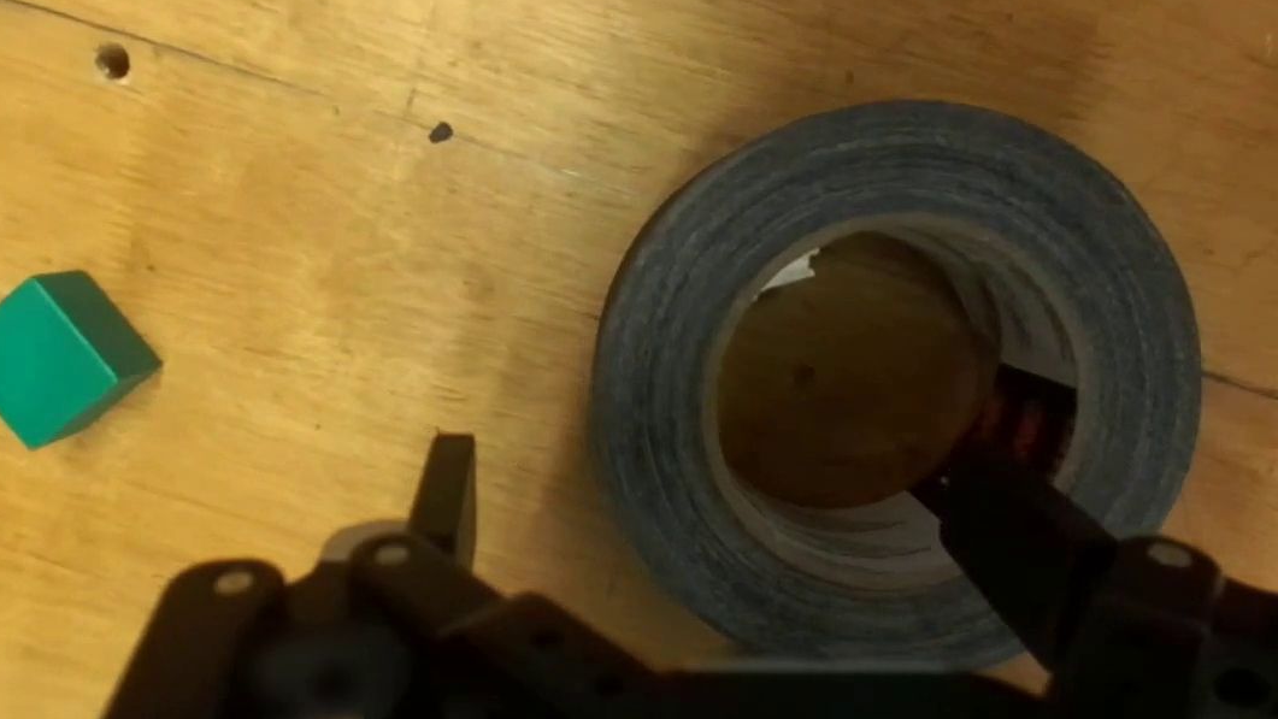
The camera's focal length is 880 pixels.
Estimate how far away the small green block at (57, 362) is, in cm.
21.9
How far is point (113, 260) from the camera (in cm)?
24.2
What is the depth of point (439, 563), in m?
0.113
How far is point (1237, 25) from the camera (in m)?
0.216
